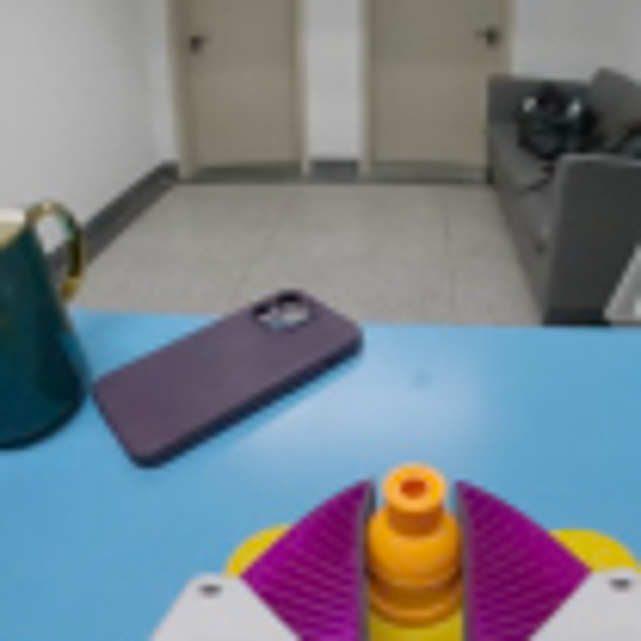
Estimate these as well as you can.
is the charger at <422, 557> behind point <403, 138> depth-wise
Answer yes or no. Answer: No.
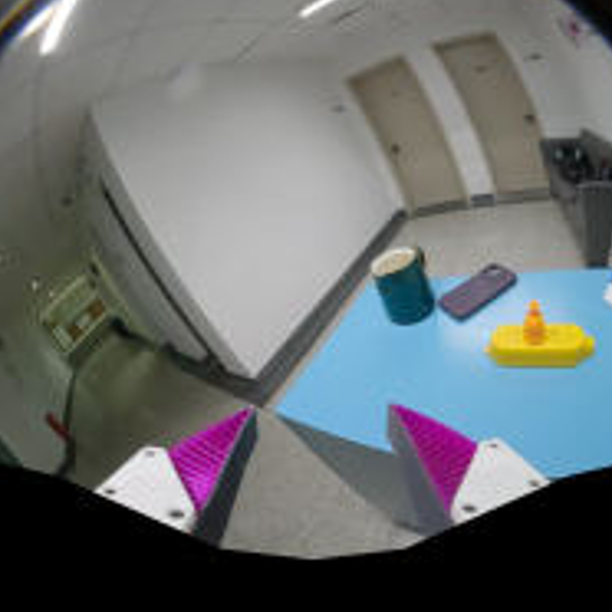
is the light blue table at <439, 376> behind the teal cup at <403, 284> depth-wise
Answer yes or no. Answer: No.
